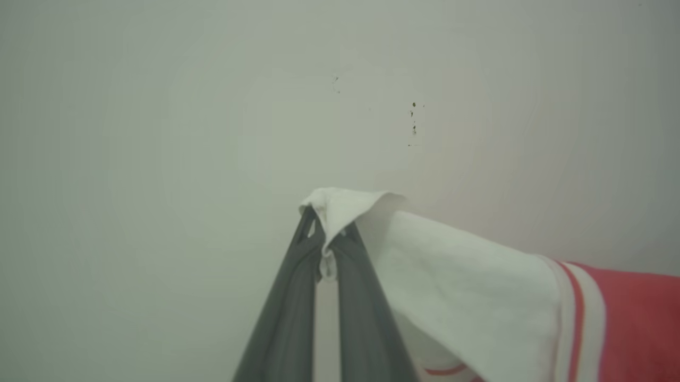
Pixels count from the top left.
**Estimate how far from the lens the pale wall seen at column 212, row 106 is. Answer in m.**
0.213

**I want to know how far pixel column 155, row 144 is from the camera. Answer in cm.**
21.0

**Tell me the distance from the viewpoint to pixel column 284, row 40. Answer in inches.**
8.5

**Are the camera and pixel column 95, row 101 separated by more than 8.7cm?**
Yes

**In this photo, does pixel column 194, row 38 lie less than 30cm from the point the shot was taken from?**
Yes

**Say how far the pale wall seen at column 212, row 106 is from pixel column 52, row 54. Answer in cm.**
15.9

